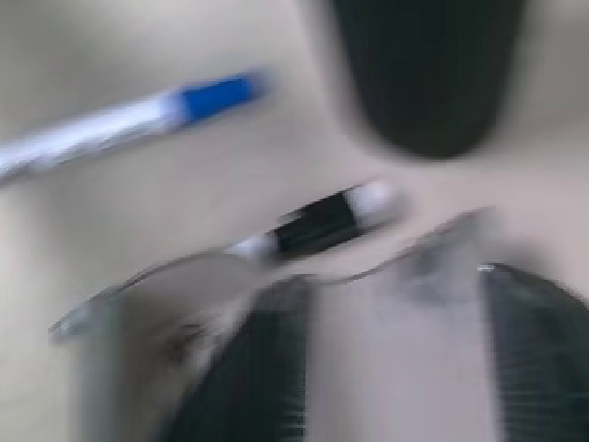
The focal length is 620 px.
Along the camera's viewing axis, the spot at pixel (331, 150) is 18.5 centimetres out.
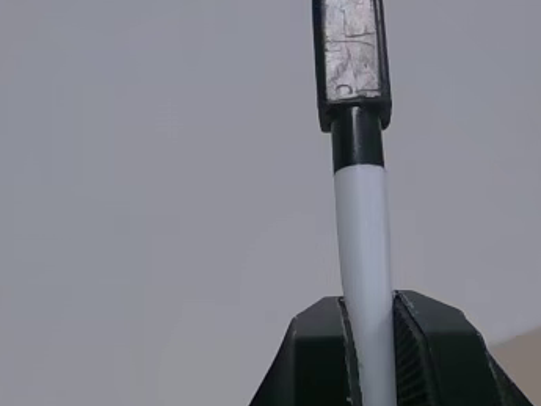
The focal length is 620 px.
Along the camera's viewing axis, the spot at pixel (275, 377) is 7.1 centimetres out.
